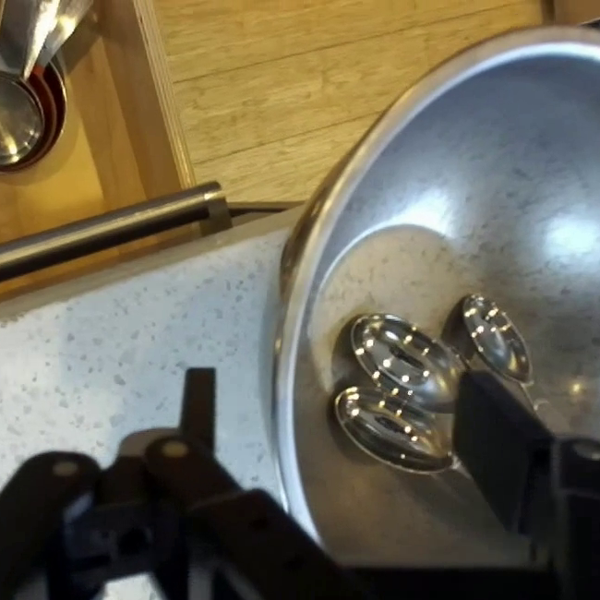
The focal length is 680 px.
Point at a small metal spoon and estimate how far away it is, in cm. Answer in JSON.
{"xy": [390, 430], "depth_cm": 24.2}
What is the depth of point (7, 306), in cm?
23.3
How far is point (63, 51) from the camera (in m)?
0.49
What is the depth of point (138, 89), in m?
0.47
